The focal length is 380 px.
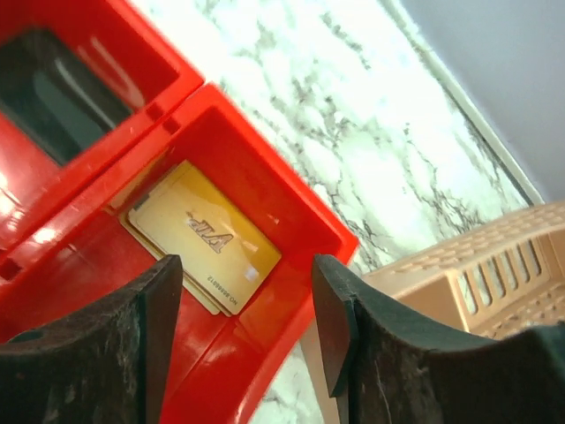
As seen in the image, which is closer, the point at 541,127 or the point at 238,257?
the point at 238,257

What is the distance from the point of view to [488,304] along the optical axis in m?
0.362

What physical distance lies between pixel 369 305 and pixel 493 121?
0.431 meters

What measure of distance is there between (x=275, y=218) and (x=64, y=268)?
0.127 m

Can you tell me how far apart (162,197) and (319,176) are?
13.1 cm

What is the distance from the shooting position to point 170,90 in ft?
0.621

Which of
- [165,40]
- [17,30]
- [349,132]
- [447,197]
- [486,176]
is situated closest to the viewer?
[165,40]

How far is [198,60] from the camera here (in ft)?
0.945

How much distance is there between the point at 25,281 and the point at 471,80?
0.466m

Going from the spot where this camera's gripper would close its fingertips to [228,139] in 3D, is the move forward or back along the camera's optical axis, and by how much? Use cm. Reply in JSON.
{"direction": "forward", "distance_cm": 6.3}

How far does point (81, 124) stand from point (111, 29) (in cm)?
6.6

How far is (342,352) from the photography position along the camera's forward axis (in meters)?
0.103

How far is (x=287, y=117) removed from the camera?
313 mm

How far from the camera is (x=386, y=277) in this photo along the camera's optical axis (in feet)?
0.860

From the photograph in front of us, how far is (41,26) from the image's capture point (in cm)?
22.5

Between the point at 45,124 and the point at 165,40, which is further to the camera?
the point at 45,124

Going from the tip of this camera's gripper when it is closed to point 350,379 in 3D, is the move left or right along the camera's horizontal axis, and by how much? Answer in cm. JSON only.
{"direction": "right", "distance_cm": 3.0}

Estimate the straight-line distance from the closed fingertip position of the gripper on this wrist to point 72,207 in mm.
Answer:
77

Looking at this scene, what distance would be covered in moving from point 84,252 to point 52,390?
182 millimetres

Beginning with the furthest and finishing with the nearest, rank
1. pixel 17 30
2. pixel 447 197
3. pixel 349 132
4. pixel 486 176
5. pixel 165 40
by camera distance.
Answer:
pixel 486 176, pixel 447 197, pixel 349 132, pixel 17 30, pixel 165 40

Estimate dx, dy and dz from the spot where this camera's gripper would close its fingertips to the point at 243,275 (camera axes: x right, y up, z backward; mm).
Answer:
(-12, -22, -102)

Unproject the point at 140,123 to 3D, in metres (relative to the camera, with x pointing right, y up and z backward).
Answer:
(-0.067, 0.042, -0.178)

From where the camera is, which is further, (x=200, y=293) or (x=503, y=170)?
(x=503, y=170)

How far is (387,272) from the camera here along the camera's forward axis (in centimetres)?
28.1

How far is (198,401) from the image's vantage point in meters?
0.214

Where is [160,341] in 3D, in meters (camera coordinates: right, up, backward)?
(-0.037, -0.039, -0.113)

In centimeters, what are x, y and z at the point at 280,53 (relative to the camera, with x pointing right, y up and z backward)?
(-0.2, 13.5, -32.6)
